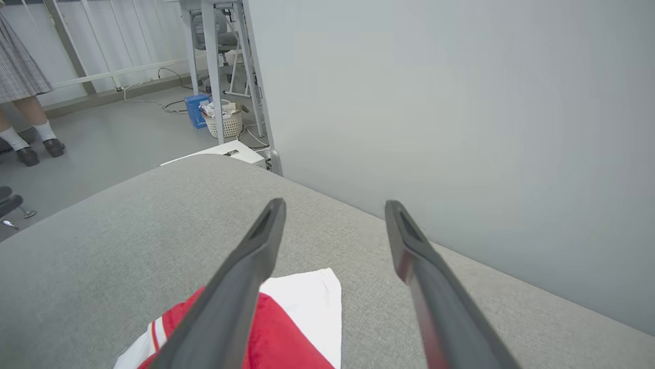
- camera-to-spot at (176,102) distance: 2310 mm
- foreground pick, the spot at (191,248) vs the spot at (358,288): the spot at (358,288)
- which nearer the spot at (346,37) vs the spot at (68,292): the spot at (68,292)
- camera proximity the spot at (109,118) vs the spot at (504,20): the spot at (504,20)
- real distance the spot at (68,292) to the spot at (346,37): 601 mm
